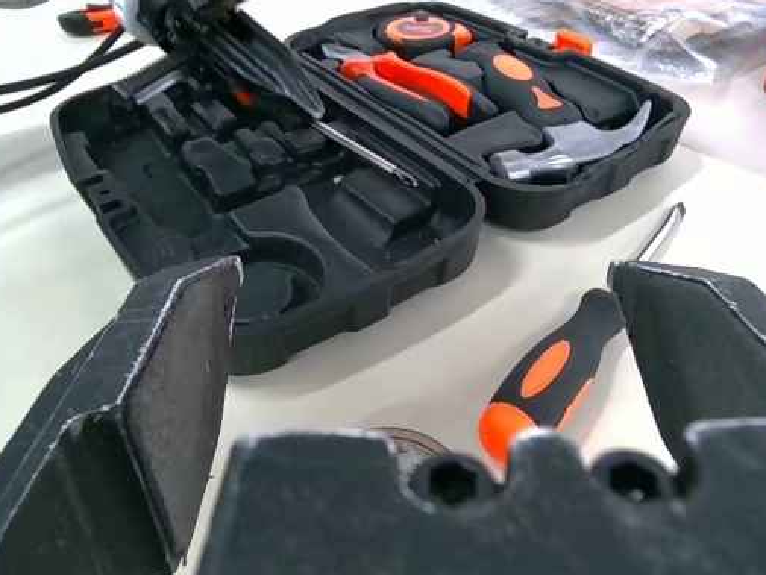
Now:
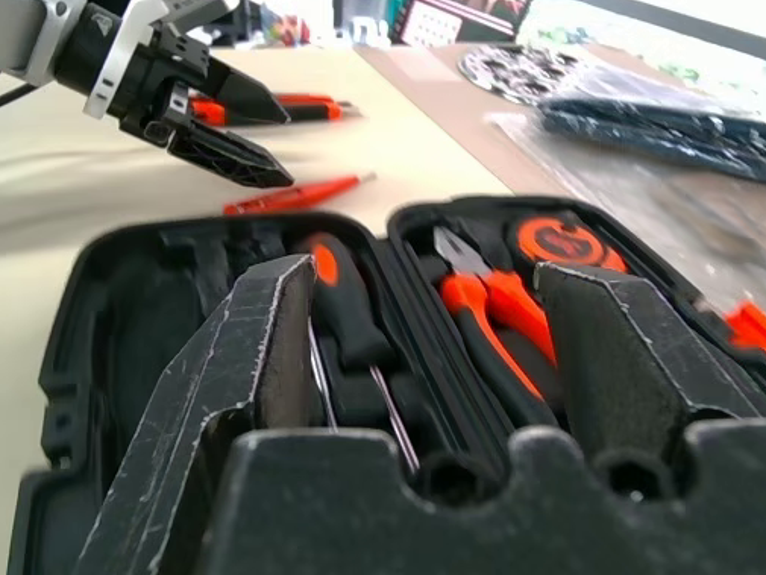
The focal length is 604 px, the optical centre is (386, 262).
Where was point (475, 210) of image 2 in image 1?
[347, 25]
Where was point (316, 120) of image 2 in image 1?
hidden
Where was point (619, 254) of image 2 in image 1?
[464, 25]
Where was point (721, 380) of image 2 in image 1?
on the gripper
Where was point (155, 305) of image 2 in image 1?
[122, 137]
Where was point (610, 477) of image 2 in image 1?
on the gripper
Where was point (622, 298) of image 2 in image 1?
on the gripper
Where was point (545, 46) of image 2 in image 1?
out of view
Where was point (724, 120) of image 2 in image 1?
out of view
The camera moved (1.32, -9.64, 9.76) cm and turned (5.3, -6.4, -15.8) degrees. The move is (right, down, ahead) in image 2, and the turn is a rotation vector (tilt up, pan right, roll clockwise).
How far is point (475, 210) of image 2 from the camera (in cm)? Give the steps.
In image 1: (347, 25)
Lens distortion: small
Corrected for the turn = (347, 25) rotated by (-5.3, 6.4, 15.8) degrees = (471, 93)
Shift in y = 93 - 210 = -117 px
Pixels from centre = 93 - 262 = -169 px
Depth = (focal length · move down - pixels from centre · move ahead) / shift = (604 · (-9.64) - (-169) · 9.76) / (-117) = (-5822.56 - (-1649.44)) / (-117) = -4173.12 / (-117) = 35.7 cm
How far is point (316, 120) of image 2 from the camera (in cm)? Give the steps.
In image 1: hidden, so can't triangulate
Depth by eye ≈ 50.3 cm
